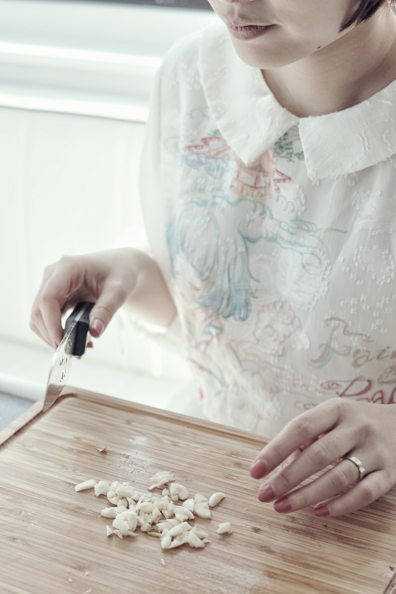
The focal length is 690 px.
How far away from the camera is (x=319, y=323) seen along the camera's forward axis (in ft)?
3.09

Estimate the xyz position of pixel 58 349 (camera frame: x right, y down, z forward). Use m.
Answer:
(-0.16, 0.06, 0.81)

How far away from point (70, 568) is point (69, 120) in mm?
1138

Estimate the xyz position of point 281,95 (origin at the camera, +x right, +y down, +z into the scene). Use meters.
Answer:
(0.12, -0.29, 0.99)

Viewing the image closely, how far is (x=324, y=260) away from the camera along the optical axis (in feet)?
3.05

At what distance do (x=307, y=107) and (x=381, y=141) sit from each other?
5.1 inches

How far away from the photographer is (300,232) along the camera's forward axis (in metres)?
0.95

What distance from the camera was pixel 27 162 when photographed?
5.31ft

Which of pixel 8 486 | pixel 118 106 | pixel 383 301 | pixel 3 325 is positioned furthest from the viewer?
pixel 3 325

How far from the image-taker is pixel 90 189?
1560 mm

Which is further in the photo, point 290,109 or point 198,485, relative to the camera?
point 290,109

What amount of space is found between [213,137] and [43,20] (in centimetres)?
91

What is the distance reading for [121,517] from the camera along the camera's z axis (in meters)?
0.67

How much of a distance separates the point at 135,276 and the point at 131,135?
0.52 m

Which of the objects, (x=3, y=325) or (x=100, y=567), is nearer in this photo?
(x=100, y=567)

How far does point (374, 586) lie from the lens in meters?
0.61

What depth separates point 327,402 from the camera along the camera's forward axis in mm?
729

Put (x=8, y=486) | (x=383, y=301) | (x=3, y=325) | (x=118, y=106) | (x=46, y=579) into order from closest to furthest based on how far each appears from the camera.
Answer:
(x=46, y=579), (x=8, y=486), (x=383, y=301), (x=118, y=106), (x=3, y=325)

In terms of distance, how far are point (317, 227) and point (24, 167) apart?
3.02 feet

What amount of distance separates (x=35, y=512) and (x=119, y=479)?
10cm

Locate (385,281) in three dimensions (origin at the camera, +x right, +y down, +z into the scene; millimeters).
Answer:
(243, -21, 894)

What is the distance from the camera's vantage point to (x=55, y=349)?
0.85m

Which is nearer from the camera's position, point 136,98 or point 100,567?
point 100,567
